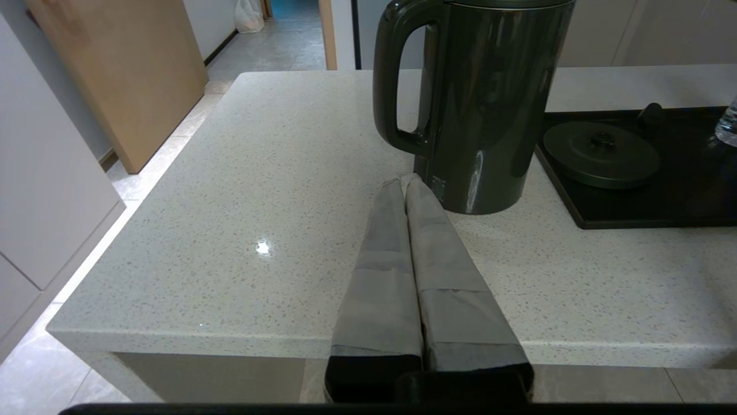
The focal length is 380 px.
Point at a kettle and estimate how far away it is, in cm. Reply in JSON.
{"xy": [484, 104], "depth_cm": 36.2}
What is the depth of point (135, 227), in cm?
46.7
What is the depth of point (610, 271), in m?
0.382
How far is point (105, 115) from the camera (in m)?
1.982
